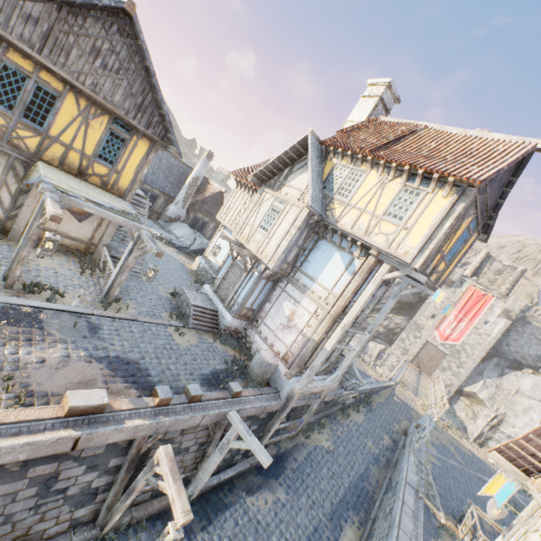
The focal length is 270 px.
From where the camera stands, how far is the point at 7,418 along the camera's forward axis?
4.81 metres

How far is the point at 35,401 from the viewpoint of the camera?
549 centimetres

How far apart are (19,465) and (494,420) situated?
4337 cm

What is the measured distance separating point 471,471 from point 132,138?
24.5 metres

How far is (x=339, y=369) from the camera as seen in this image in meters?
12.5

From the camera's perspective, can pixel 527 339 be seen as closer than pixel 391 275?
No

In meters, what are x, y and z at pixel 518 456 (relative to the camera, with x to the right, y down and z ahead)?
(7.18, 5.40, 7.83)

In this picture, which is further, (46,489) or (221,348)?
(221,348)

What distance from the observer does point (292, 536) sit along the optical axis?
30.7 feet

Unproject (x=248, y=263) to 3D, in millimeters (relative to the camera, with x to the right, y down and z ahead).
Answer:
(-1052, -351, 13203)

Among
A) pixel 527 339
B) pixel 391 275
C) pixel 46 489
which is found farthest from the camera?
pixel 527 339

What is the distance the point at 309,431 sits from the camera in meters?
14.0

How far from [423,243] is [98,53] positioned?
12330 mm

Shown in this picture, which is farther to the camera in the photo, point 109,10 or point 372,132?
point 372,132

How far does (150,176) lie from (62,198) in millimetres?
15975

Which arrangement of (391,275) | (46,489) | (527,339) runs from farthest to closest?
(527,339)
(391,275)
(46,489)

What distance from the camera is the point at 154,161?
898 inches

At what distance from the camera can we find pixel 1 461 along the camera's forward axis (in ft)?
15.2

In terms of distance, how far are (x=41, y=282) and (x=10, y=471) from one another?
5679 mm

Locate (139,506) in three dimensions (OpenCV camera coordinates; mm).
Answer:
(-3629, 6564, 7516)

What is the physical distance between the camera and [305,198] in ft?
39.7

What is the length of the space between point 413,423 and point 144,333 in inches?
680

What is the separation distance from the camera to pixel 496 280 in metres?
39.7
